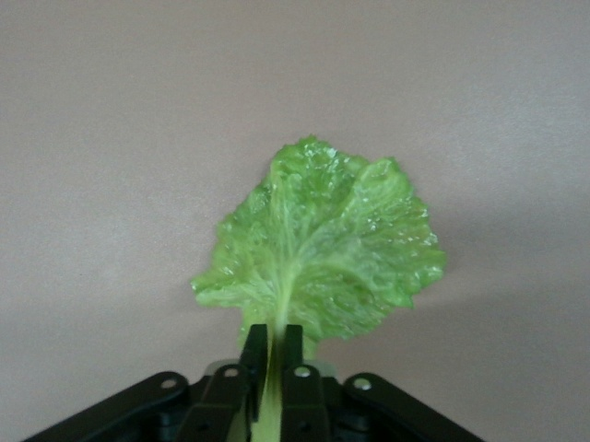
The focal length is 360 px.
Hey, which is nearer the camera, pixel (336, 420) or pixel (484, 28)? Pixel (336, 420)
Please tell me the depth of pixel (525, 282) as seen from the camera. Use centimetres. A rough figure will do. Approx. 20 centimetres
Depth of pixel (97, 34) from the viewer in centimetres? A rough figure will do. Approx. 22 centimetres
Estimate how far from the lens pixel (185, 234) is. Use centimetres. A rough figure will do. Approx. 21 centimetres
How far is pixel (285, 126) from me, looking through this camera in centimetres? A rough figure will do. Approx. 21 centimetres
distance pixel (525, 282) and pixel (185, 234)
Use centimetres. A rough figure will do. Approx. 20 centimetres
